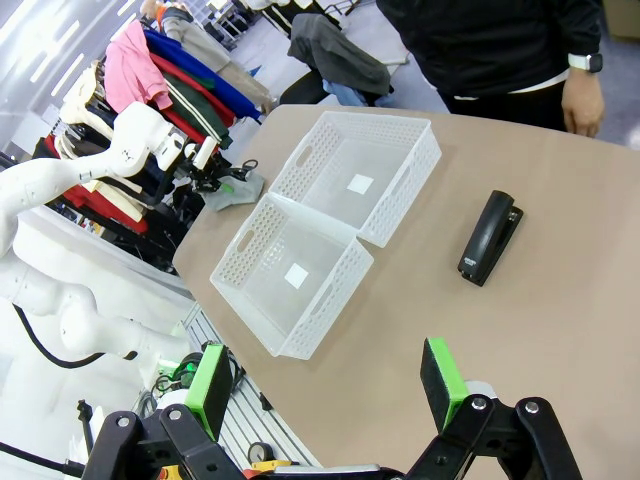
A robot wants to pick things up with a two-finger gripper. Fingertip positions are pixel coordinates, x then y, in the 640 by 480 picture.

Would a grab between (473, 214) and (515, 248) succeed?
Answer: Yes

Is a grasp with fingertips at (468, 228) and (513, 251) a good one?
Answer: Yes

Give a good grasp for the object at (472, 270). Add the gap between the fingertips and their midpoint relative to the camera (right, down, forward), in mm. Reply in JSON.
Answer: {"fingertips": [[471, 227], [511, 248]], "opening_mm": 68, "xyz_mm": [221, -12, 434]}

